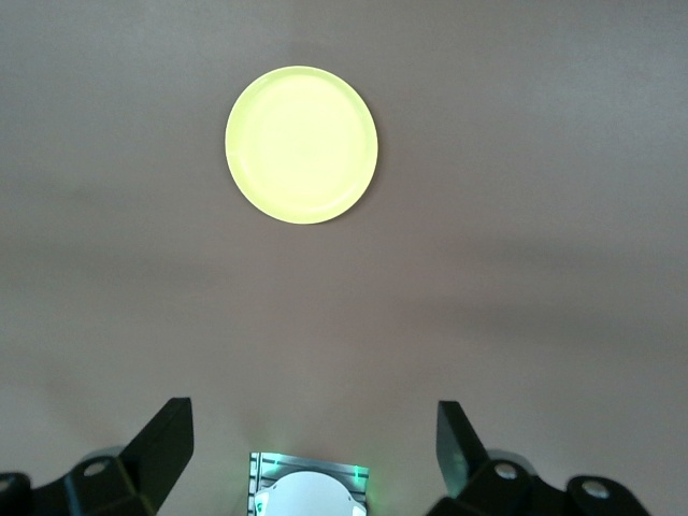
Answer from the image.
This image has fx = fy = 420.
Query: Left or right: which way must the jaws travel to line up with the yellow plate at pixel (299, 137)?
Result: Left, judging by the image.
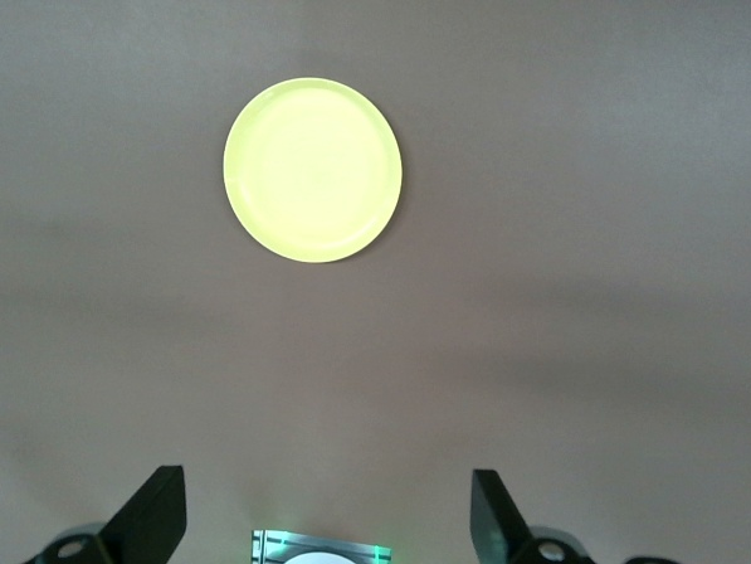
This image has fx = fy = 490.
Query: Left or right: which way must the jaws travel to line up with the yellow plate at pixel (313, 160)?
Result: Left, judging by the image.
